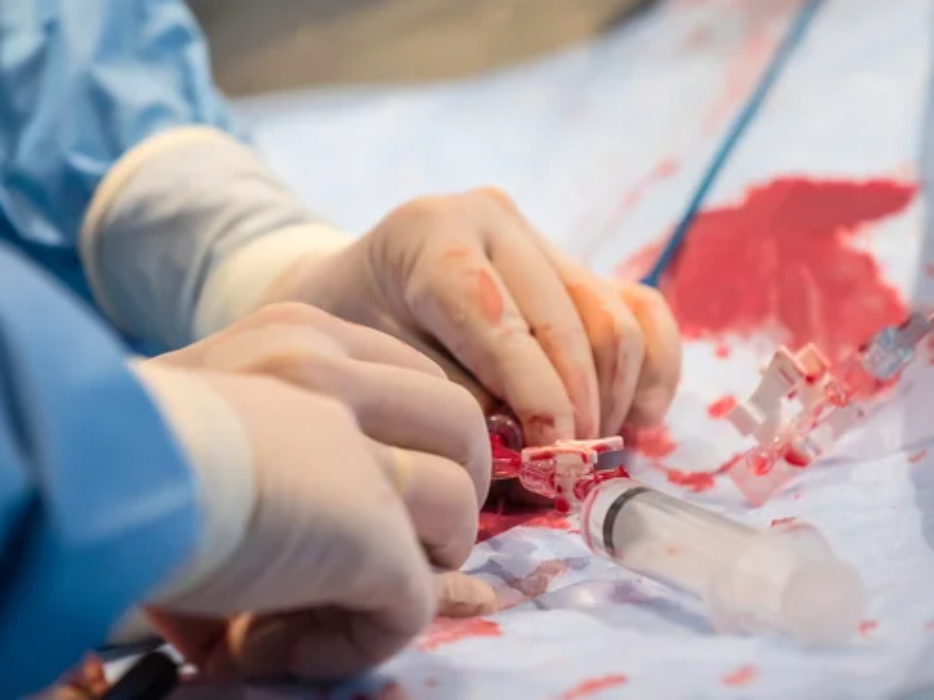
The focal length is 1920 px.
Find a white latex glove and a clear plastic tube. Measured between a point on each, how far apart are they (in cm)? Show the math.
White latex glove: pixel (484, 311), depth ~ 65.2 cm
Clear plastic tube: pixel (729, 563), depth ~ 55.3 cm
Offset in the image plane ~ 9.7 cm
Depth offset = 65.2 - 55.3 = 9.9 cm
Total distance = sqrt(offset in the image plane**2 + depth offset**2) = sqrt(9.7**2 + 9.9**2) = 13.9 cm
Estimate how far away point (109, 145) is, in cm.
87.1
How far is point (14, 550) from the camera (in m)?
0.48
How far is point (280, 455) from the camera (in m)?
0.51
